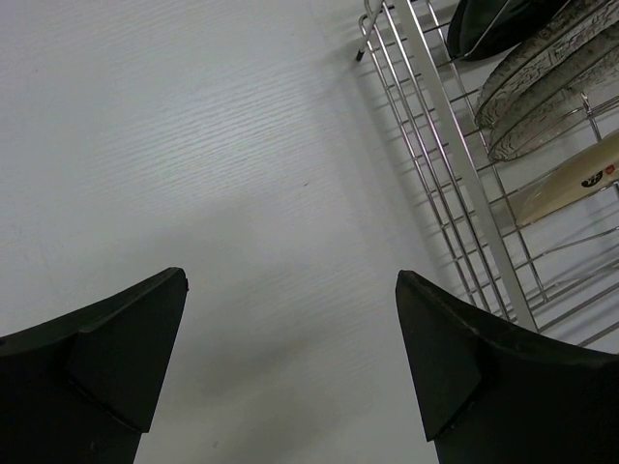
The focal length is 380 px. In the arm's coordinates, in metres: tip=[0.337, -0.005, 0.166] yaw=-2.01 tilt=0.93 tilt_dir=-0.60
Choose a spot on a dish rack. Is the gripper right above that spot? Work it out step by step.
Dish rack: pixel (545, 275)
Where the gripper would land: (256, 262)
Error right in the picture ≈ 0.269 m
Error up in the picture ≈ -0.014 m
Picture right, in the arm's axes = (cos(yaw), sin(yaw)) = (cos(-2.01), sin(-2.01)) = (-0.425, -0.905)
Picture up, in the arm's axes = (-sin(yaw), cos(yaw)) = (0.905, -0.425)
Move = error right × picture right + error up × picture up = 0.269 × (-0.425, -0.905) + (-0.014) × (0.905, -0.425) = (-0.127, -0.237) m
Goal = tip + move = (0.337, -0.005) + (-0.127, -0.237) = (0.210, -0.242) m
Length of the move = √((-0.127)² + (-0.237)²) = 0.269 m
Lined up (within 0.02 m)? 0.269 ≥ 0.02, so no
